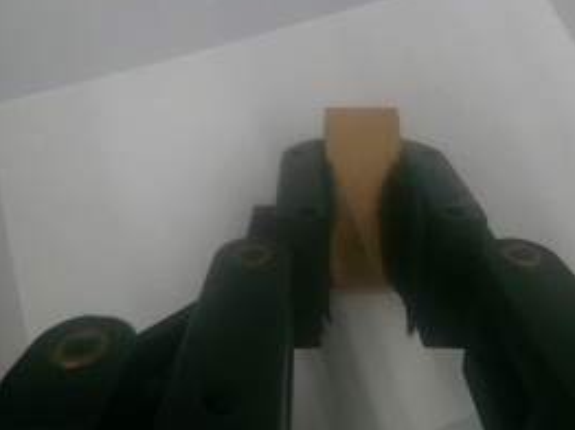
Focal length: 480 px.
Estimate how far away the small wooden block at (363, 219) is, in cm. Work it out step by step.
Actual span ~ 3.5 cm
Edge pixels: (363, 108), (363, 286)
Span in pixels = 286 - 108 = 178 px
Distance from the camera = focal length * actual span / span in pixels = 480 * 3.5 / 178 = 9.4 cm
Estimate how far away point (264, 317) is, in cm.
6.0
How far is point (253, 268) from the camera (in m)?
0.07
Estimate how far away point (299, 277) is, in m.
0.08
